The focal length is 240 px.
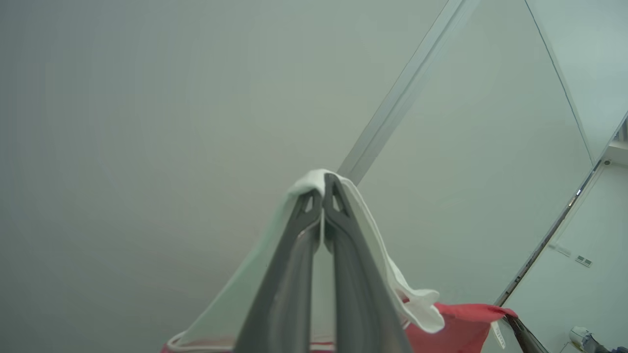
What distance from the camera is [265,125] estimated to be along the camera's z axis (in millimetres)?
382

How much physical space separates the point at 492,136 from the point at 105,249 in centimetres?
85.4

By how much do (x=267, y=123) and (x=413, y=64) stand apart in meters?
0.307

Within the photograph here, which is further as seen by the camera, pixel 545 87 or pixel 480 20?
pixel 545 87

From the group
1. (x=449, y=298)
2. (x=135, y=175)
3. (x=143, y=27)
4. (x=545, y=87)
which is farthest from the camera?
(x=449, y=298)

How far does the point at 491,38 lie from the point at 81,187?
0.800 metres

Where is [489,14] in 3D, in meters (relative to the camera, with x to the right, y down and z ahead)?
(0.375, -0.332, 0.493)

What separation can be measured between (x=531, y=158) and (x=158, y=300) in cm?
102.7

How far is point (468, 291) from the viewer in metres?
0.854

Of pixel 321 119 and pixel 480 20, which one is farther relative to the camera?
pixel 480 20

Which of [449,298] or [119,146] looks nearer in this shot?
[119,146]

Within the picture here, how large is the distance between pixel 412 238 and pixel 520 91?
473 millimetres

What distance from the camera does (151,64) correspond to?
0.298 metres

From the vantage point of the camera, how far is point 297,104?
39.2 cm

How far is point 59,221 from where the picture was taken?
30.9 cm

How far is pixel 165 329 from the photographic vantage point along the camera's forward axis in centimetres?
42.5

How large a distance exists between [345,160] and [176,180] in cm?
29.0

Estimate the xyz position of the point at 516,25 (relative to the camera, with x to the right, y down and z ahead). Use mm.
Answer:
(466, -333, 528)

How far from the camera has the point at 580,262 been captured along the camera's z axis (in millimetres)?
2541

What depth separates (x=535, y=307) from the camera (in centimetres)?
265.7

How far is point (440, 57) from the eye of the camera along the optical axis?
48.3 cm

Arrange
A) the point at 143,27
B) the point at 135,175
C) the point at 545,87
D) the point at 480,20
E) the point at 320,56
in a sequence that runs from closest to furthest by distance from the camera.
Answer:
1. the point at 143,27
2. the point at 135,175
3. the point at 320,56
4. the point at 480,20
5. the point at 545,87

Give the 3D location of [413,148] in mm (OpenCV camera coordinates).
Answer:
(222, -47, 537)
